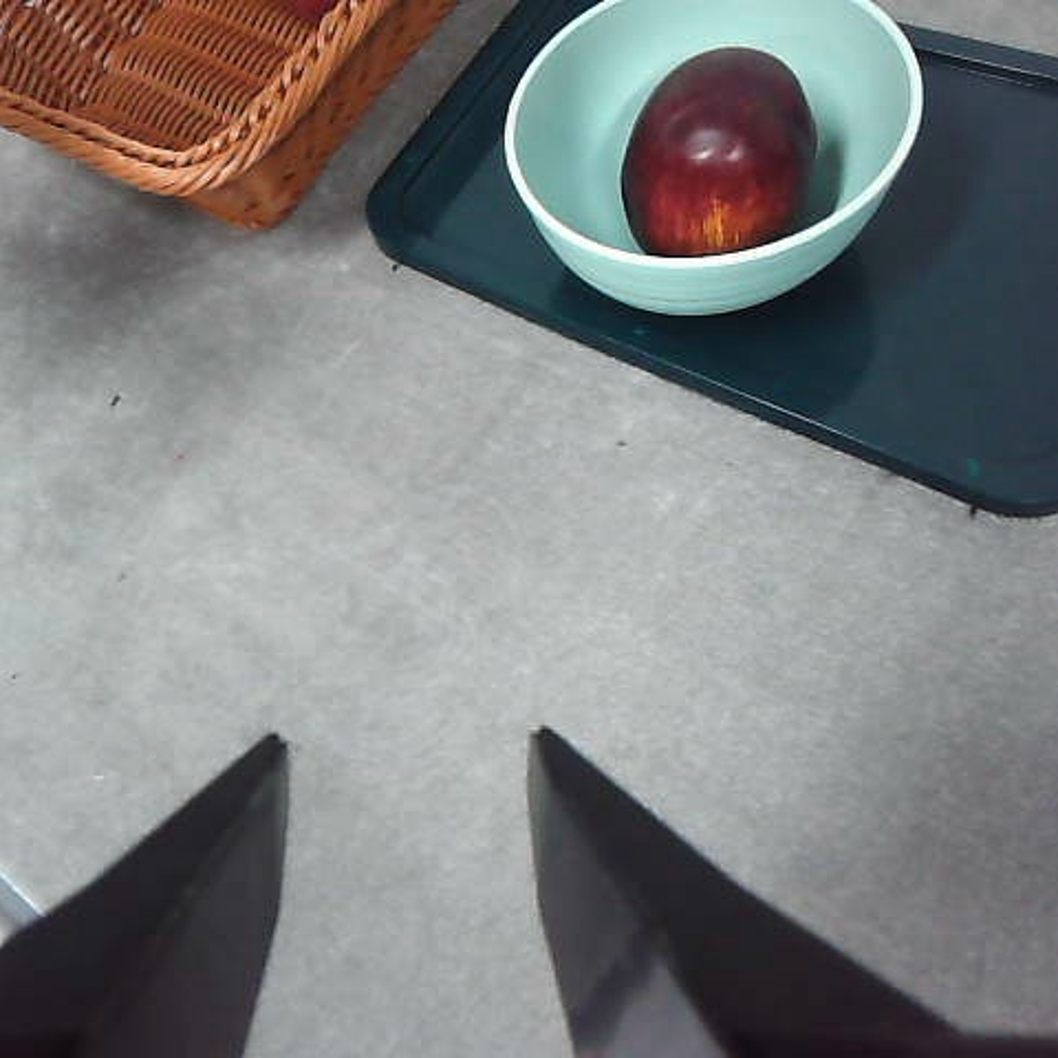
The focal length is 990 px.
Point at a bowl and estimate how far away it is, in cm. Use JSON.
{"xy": [563, 120], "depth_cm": 34.0}
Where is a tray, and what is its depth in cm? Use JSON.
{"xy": [962, 333], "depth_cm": 30.8}
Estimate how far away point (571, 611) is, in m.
0.307
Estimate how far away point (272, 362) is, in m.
0.380
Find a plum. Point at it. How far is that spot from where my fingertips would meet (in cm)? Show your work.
Where the fingertips would meet: pixel (411, 764), depth ≈ 12.3 cm
Plum: pixel (721, 153), depth ≈ 29.3 cm
Ahead = object depth - fingertip depth = 29.3 - 12.3 = 17.0 cm
Right of the fingertips ≈ 9.3 cm
Down from the fingertips ≈ -13.9 cm
Straight-line distance = sqrt(ahead^2 + right^2 + down^2) = sqrt(17.0^2 + 9.3^2 + (-13.9)^2) = 23.8 cm
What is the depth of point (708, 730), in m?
0.282
